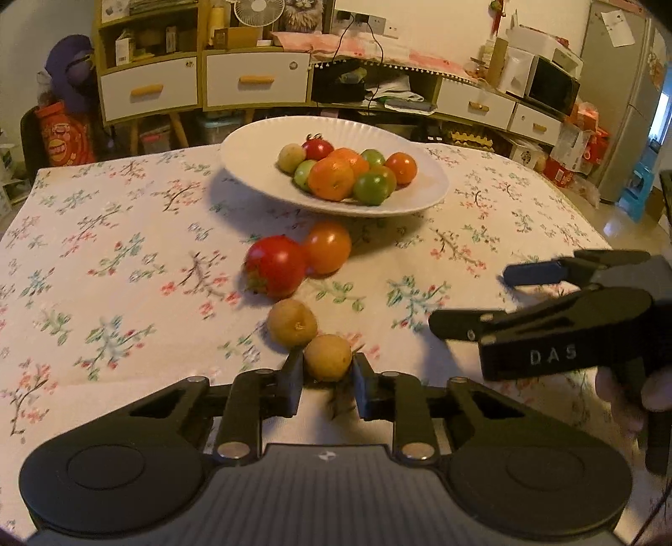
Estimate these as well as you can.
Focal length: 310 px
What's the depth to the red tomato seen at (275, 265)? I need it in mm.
177

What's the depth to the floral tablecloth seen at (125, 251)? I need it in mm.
205

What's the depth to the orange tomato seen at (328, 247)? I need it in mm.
201

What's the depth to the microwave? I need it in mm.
1008

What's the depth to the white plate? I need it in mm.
261

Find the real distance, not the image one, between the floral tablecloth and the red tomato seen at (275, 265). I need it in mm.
130

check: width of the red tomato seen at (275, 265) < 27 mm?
no

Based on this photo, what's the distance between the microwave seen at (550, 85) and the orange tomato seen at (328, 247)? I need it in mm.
1690

